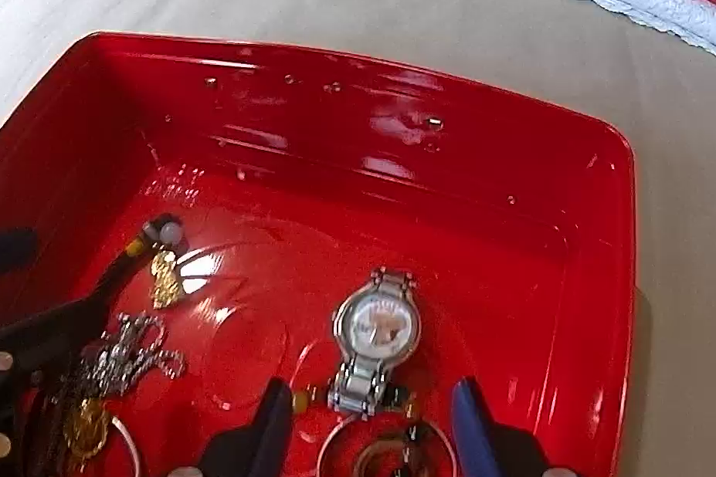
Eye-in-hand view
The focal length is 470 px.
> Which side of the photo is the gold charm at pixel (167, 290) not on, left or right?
Right
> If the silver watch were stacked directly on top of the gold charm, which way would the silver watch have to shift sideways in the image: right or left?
Left
